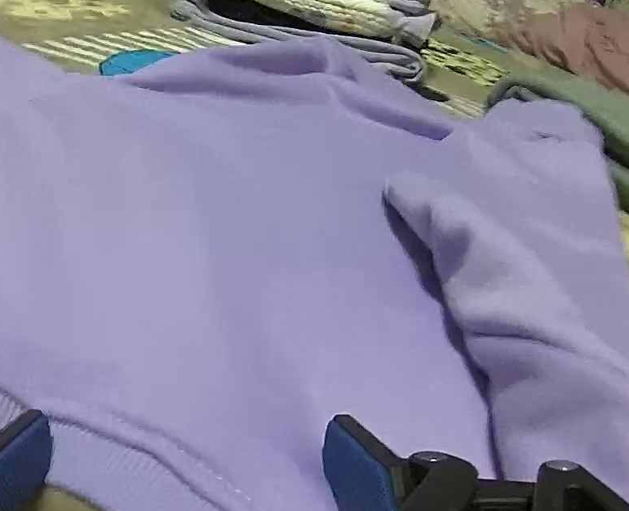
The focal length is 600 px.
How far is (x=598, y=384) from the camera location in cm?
15.6

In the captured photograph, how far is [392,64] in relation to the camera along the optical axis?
1.818 ft

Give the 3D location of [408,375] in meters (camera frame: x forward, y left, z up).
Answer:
(0.185, -0.030, -0.037)

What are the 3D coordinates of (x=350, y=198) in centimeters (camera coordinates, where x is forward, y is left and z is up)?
(27.6, -1.7, 2.6)

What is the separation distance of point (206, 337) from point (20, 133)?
0.425 feet

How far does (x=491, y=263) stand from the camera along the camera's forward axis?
0.21 m

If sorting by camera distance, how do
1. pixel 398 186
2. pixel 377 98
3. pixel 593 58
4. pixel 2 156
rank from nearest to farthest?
pixel 2 156 → pixel 398 186 → pixel 377 98 → pixel 593 58

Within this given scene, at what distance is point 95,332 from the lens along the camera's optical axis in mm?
164

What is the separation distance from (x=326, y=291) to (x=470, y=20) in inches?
51.55

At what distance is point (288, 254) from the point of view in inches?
8.72

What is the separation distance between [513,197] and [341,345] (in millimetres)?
158

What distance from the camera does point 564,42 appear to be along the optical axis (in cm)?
128.5

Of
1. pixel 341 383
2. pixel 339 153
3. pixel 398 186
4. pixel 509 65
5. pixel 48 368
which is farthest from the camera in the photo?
pixel 509 65

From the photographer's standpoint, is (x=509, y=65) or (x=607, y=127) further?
(x=509, y=65)

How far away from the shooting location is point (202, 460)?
0.460ft

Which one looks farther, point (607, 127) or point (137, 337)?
point (607, 127)

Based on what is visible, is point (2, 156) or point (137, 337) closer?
point (137, 337)

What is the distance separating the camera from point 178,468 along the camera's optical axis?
0.14 m

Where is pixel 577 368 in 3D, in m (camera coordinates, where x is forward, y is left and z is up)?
(0.160, -0.077, -0.031)

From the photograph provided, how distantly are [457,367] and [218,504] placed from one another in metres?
0.10

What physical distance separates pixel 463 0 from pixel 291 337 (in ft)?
4.54

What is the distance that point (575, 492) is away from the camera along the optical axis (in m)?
0.08

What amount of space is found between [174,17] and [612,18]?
4.292 feet
